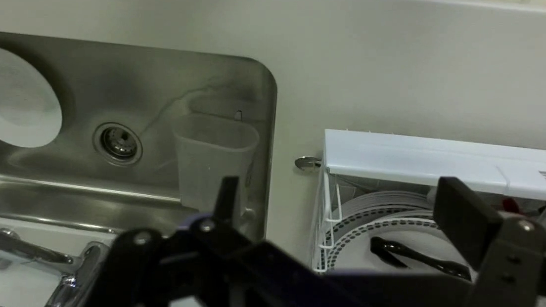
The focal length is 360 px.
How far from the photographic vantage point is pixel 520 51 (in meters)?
0.483

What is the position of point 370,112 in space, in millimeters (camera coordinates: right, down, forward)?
(146, -61, 547)

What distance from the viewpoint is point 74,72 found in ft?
2.395

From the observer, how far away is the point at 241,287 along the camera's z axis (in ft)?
0.309

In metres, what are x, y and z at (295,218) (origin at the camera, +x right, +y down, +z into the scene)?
(0.040, 0.120, 0.668)

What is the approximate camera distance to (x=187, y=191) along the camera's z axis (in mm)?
758

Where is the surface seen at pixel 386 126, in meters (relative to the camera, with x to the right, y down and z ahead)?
(0.173, -0.042, 0.555)

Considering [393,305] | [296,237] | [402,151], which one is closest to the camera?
[393,305]

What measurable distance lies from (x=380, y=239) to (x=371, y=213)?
0.044 m

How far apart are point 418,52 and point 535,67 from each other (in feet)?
0.516

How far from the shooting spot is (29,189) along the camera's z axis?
2.767 feet

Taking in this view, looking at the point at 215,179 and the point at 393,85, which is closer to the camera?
the point at 393,85

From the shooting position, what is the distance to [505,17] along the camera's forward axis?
462 mm

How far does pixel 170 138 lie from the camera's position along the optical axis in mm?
793

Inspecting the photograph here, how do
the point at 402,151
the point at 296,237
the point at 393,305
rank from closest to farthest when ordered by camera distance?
the point at 393,305
the point at 402,151
the point at 296,237

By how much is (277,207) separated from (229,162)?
125 mm

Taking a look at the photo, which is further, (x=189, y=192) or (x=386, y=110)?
(x=189, y=192)

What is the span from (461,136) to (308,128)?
0.230m

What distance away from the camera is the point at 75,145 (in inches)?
32.61

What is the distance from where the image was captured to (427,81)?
51.5 cm

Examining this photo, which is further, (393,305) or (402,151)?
(402,151)

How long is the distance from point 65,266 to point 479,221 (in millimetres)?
746

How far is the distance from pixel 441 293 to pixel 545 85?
0.546 m
